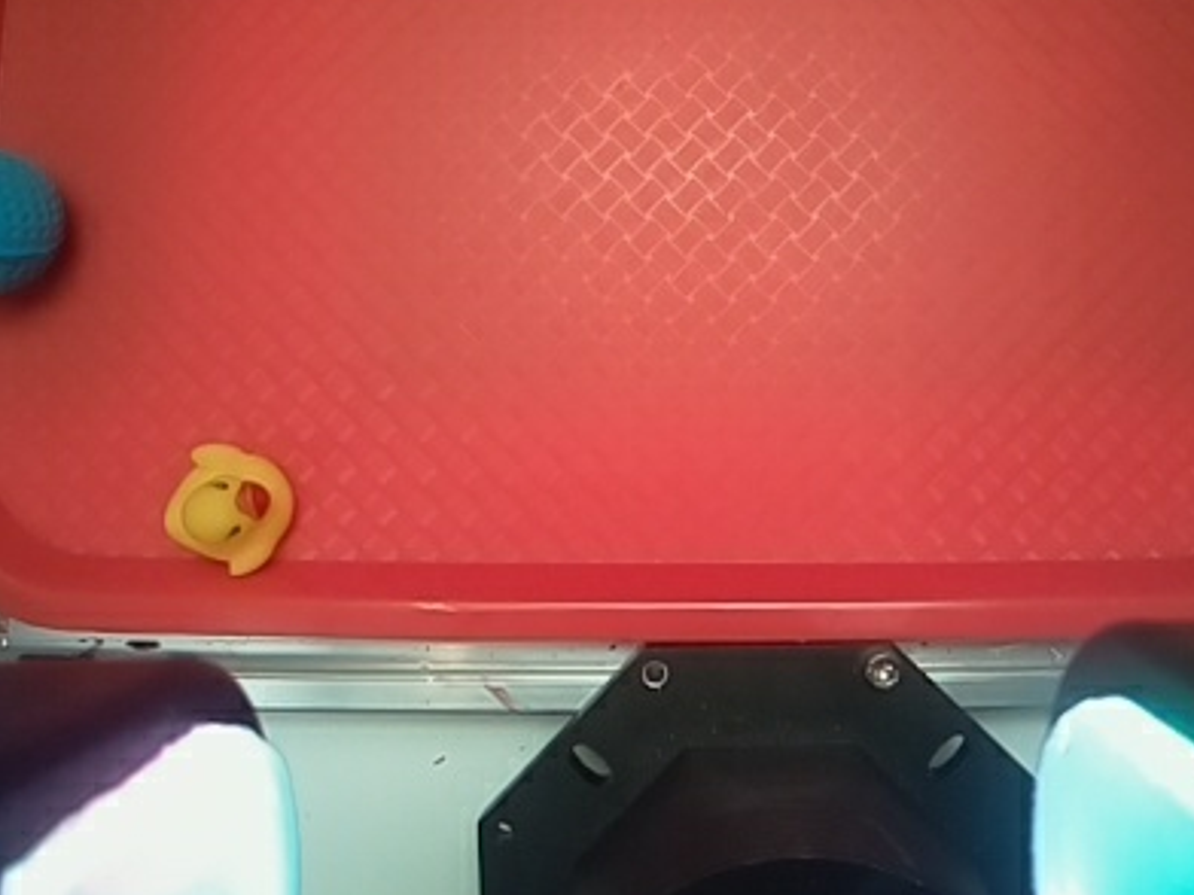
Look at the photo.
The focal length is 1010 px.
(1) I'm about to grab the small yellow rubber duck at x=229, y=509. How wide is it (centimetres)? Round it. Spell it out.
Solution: three centimetres
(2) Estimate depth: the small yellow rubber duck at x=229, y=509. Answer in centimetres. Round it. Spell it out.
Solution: twenty-six centimetres
